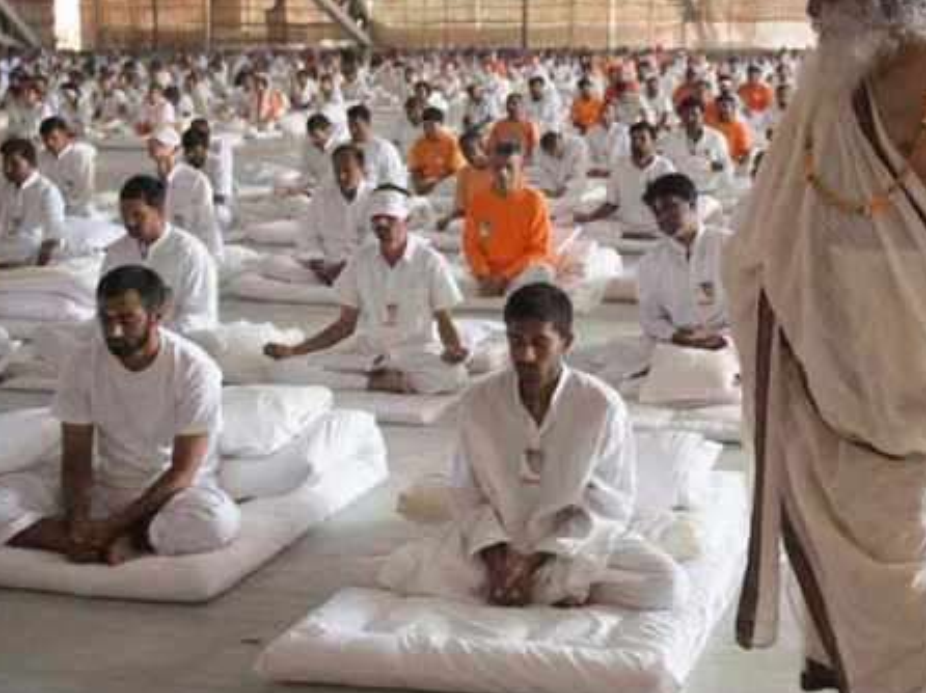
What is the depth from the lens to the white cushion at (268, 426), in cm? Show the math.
Edges: (220, 405), (333, 405)
True size across the view ≈ 36.7 cm
Size in the image = 333 - 220 = 113 px
Focal length ≈ 1710 px
Distance = focal length * true size / size in the image = 1710 * 36.7 / 113 = 555.4 cm
